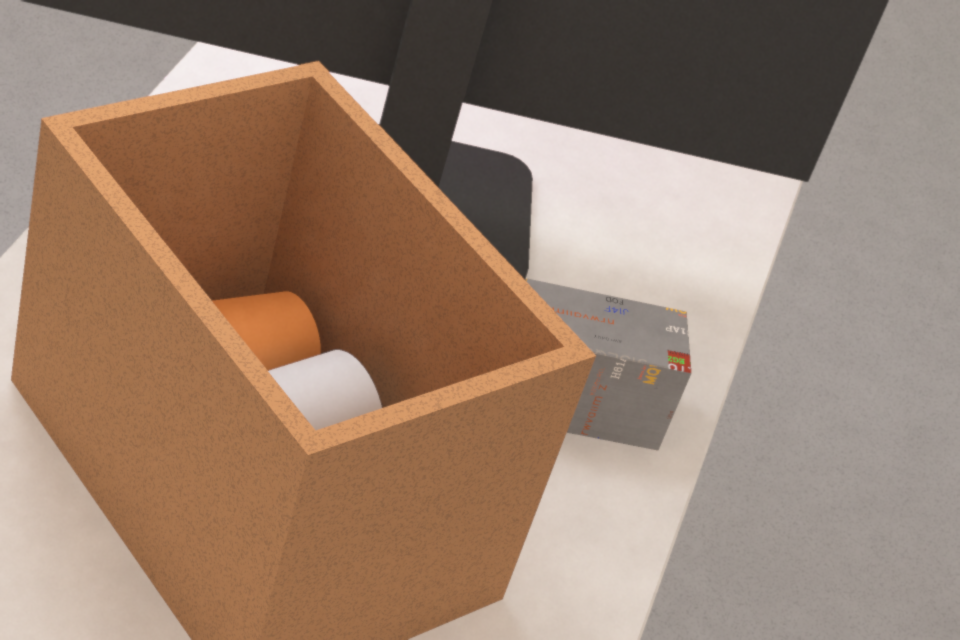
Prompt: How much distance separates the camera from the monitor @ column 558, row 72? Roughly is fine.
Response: 5 ft

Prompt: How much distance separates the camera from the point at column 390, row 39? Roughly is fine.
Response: 5 ft

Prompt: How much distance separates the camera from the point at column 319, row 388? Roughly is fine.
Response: 4 ft

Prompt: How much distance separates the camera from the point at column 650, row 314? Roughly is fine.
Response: 5 ft

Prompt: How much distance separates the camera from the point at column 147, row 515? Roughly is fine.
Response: 4 ft

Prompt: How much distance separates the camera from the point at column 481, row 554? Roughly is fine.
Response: 4 ft

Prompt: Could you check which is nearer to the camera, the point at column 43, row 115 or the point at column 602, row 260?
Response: the point at column 602, row 260

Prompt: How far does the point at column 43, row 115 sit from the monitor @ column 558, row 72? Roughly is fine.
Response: 5 ft

